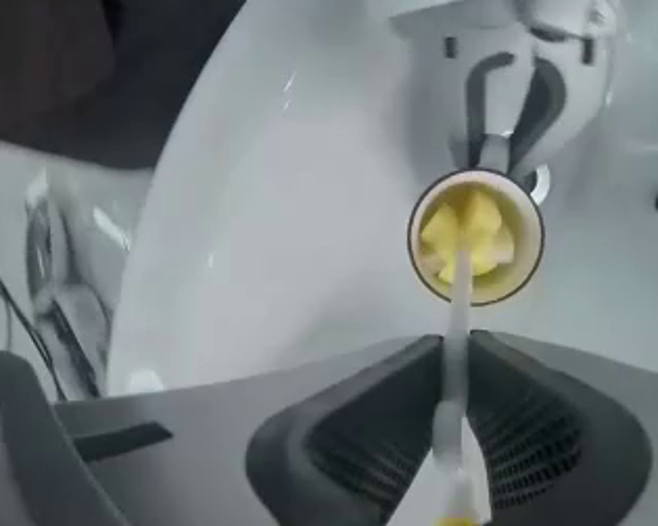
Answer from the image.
Depth of point (199, 253) from the viewer? Roughly is fine. It's roughly 8 inches from the lens.
Point (339, 113) vs point (303, 293): is the first one farther from the camera? No
What's the extra depth of point (358, 159) beyond point (272, 21)? Roughly is fine. Point (358, 159) is 2 inches farther back.
